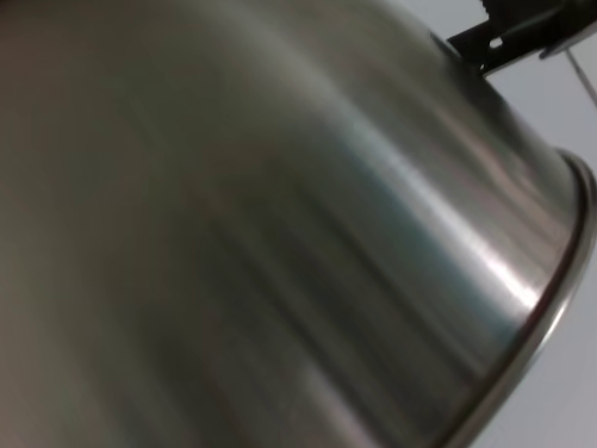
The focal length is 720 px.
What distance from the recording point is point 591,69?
651 mm

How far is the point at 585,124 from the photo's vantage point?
666 mm

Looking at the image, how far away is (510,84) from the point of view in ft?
2.223

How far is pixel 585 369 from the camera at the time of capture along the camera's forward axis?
73.6cm

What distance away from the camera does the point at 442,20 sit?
2.237ft

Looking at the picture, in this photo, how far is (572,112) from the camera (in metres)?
0.667

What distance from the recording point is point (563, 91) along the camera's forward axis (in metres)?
0.664

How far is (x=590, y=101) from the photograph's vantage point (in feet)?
2.166

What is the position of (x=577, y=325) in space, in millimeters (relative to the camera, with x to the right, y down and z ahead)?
(276, 101, 727)

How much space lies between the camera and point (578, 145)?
0.674 meters

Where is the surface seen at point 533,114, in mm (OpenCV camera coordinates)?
(219, -102, 680)
